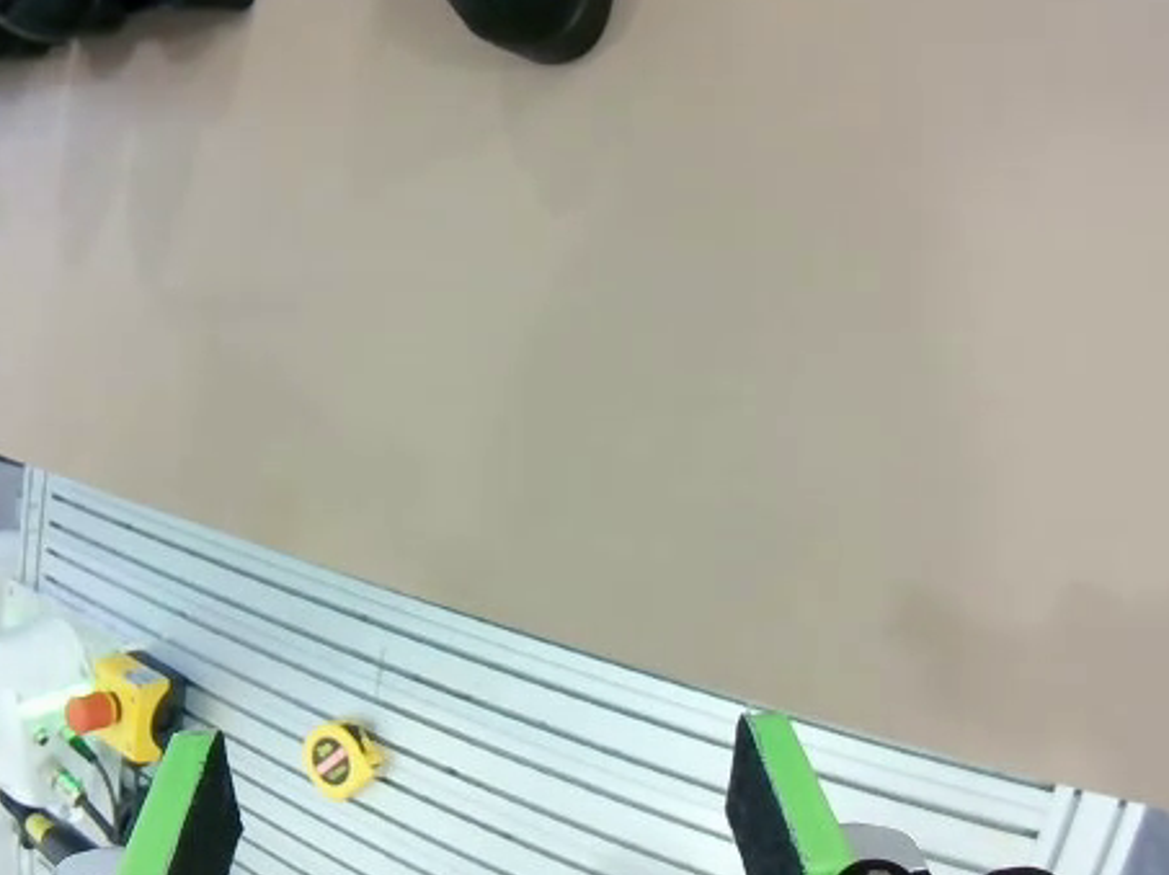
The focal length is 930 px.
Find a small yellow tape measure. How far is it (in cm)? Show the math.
Position in the image: (344, 760)
Opposite edges: (320, 726), (362, 788)
Apparent span = sqrt((362 - 320)^2 + (788 - 726)^2) = 75 px
Physical span: about 5.8 cm
Distance from the camera = focal length * physical span / apparent span = 930 * 5.8 / 75 = 71.9 cm
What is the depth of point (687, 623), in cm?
42.3
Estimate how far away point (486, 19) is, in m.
0.40
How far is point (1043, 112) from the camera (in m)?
0.32
